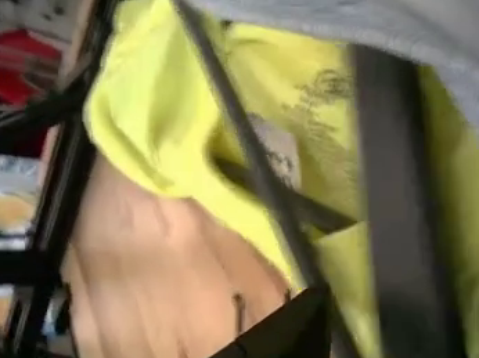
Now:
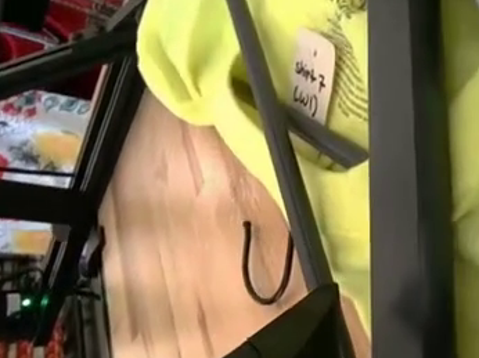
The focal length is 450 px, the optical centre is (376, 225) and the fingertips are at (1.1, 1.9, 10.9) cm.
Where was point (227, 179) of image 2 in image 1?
[200, 226]
